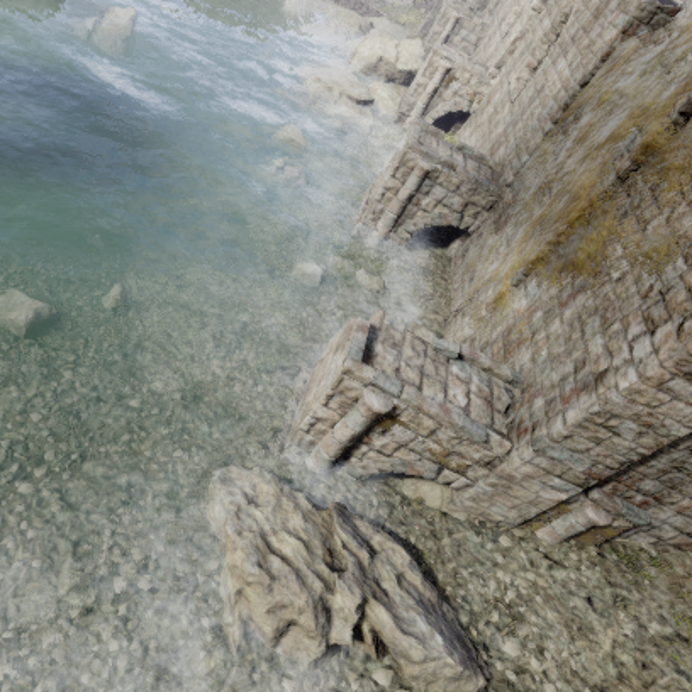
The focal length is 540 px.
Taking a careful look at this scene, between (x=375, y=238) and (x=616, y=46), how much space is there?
326 inches

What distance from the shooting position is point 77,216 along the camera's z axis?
1445 cm

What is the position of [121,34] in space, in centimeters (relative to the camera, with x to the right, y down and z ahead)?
(-937, -1296, 2063)

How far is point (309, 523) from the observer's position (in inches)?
385

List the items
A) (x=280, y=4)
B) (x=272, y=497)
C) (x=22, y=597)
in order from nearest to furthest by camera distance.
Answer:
(x=22, y=597) < (x=272, y=497) < (x=280, y=4)

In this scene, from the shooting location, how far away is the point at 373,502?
36.8ft

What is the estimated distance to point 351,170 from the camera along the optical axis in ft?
70.1

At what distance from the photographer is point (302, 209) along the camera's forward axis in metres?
18.5

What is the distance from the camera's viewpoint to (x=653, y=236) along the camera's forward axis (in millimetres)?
9586

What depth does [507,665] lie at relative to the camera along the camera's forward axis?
9627 mm

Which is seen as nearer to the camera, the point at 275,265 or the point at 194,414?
the point at 194,414

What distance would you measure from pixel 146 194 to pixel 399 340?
34.0 ft

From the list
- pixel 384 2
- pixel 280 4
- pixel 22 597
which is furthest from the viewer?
pixel 384 2

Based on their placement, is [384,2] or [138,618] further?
[384,2]

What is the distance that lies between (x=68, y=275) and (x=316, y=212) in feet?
28.5

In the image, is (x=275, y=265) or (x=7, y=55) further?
(x=7, y=55)

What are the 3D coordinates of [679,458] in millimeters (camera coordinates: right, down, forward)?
(5348, 1758, 9605)

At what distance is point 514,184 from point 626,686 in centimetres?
1216

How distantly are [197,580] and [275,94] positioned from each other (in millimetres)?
21770

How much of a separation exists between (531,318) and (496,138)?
10525 mm

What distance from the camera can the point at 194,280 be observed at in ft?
47.3

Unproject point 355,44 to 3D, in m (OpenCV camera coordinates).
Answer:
(0.48, -18.28, 31.36)

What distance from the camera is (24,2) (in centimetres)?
2002
